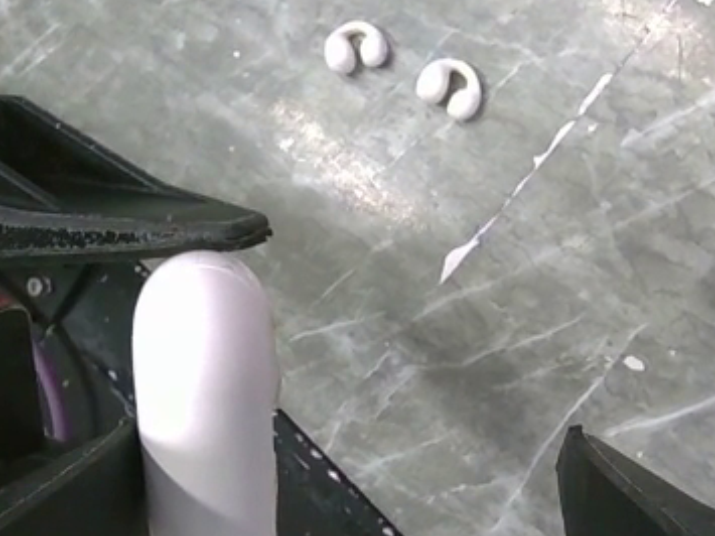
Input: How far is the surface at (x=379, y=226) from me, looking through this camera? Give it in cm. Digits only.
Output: 36.6
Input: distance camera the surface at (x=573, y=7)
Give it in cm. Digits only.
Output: 32.7
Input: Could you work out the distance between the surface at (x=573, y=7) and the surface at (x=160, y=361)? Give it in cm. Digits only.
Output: 25.6
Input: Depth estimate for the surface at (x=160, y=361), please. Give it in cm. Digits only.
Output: 13.6
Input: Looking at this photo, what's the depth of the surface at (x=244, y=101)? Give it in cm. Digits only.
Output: 39.4
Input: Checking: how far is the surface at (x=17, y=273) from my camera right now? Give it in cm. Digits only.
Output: 44.8
